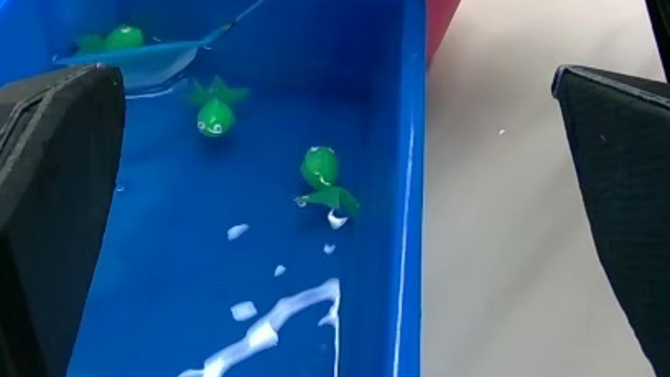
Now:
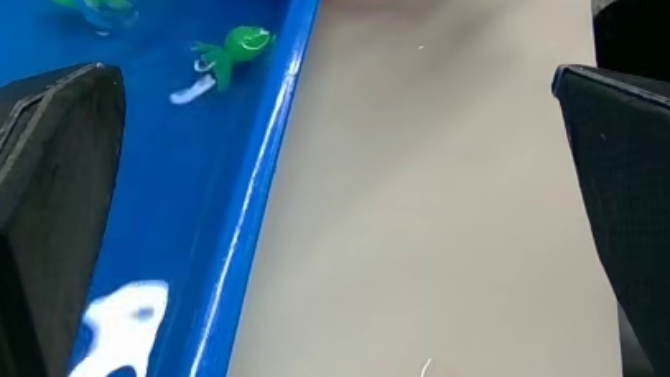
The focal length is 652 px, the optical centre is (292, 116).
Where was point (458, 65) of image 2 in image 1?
[544, 132]
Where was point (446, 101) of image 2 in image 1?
[541, 171]
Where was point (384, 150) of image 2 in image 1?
[492, 233]
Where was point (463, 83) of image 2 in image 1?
[553, 150]
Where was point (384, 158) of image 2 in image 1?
[494, 241]
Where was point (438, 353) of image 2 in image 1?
out of view
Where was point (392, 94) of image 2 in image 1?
[487, 174]
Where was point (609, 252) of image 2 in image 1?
on the gripper
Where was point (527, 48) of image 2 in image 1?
hidden
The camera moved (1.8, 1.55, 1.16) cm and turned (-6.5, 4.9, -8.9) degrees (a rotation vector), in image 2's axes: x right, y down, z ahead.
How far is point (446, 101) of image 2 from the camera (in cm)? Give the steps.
Same point in image 1: (541, 171)
Lens distortion: small
Corrected for the turn = (541, 171) rotated by (6.5, -4.9, 8.9) degrees = (472, 129)
Shift in y = 129 - 101 = 28 px
Pixels from centre = 129 - 116 = 13 px
Depth = (focal length · move down - pixels from centre · move ahead) / shift = (652 · 1.55 - 13 · 1.16) / 28 = (1010.6 - 15.08) / 28 = 995.52 / 28 = 35.6 cm
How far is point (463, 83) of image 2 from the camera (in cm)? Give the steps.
Same point in image 1: (553, 150)
Lens distortion: small
Corrected for the turn = (553, 150) rotated by (6.5, -4.9, 8.9) degrees = (487, 111)
Shift in y = 111 - 83 = 28 px
Pixels from centre = 111 - 116 = -5 px
Depth = (focal length · move down - pixels from centre · move ahead) / shift = (652 · 1.55 - (-5) · 1.16) / 28 = (1010.6 - (-5.8)) / 28 = 1016.4 / 28 = 36.3 cm
